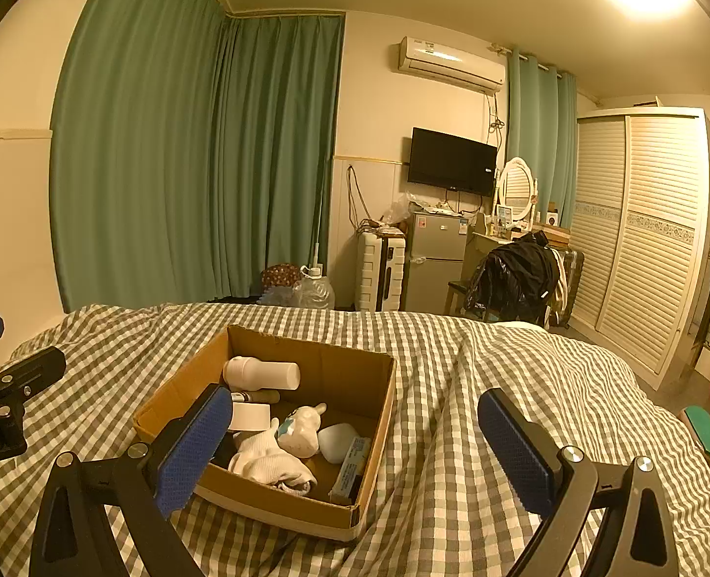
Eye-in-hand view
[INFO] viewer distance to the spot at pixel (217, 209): 2.05 m
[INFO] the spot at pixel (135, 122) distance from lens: 0.92 m
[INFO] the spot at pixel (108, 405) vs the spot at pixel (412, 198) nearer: The spot at pixel (108, 405)
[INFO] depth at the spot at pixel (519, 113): 2.02 m
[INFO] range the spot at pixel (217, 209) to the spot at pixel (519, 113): 2.62 m
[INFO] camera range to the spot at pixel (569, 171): 2.21 m
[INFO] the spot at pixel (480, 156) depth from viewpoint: 2.13 m
